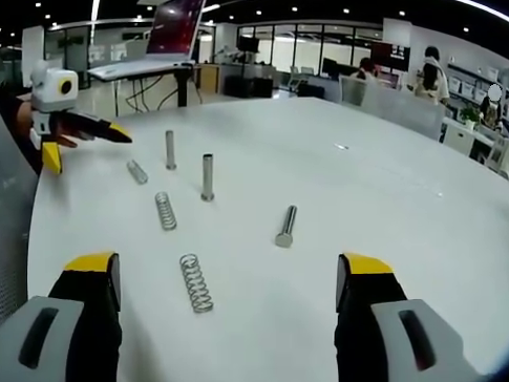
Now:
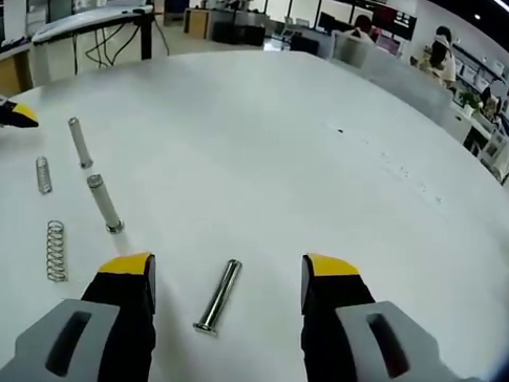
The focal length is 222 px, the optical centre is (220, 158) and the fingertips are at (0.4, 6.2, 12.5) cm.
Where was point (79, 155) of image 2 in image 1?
[167, 159]
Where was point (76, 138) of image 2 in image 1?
[168, 145]
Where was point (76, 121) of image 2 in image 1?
[171, 133]
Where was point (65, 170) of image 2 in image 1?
[153, 171]
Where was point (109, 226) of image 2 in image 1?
[204, 195]
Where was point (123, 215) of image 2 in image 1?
[210, 192]
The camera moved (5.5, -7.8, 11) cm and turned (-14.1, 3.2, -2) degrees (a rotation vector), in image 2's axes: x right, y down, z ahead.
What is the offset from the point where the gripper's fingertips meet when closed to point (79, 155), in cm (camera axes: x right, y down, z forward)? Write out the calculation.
Match in image 1: (167, 159)
Lens distortion: too large to triangulate
Estimated depth ≈ 20.5 cm
Right of the camera ≈ -15.3 cm
Down from the camera ≈ -0.3 cm
Offset = (right, down, depth) − fingertips = (-15.3, -0.3, 20.5) − (0.4, 6.2, 12.5) = (-15.7, -6.5, 8.0) cm
Between the fingers? no
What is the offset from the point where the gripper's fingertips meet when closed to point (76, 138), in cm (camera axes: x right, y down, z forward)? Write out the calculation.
Match in image 1: (168, 145)
Lens distortion: too large to triangulate
Estimated depth ≈ 19.0 cm
Right of the camera ≈ -14.7 cm
Down from the camera ≈ -2.1 cm
Offset = (right, down, depth) − fingertips = (-14.7, -2.1, 19.0) − (0.4, 6.2, 12.5) = (-15.1, -8.3, 6.5) cm
Between the fingers? no
